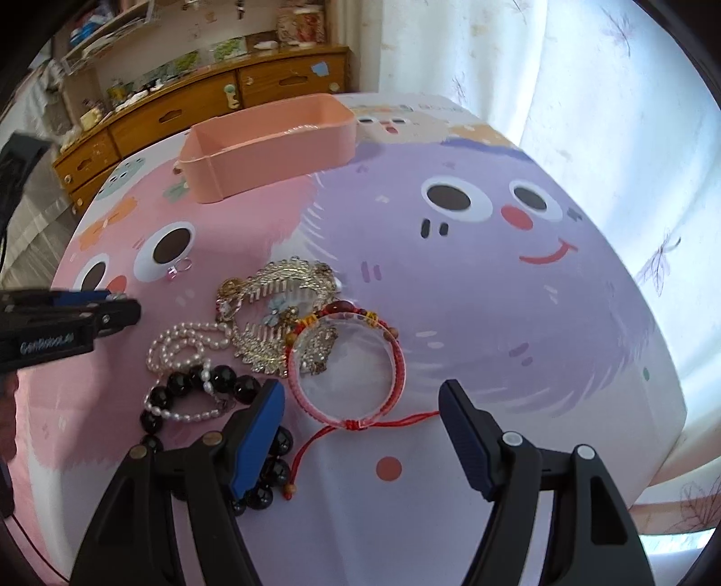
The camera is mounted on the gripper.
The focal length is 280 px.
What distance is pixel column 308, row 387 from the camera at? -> approx. 140 millimetres
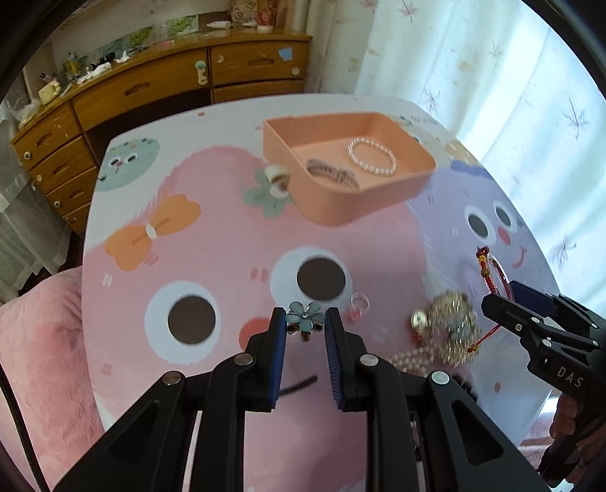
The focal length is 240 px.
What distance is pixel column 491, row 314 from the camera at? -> approx. 127 millimetres
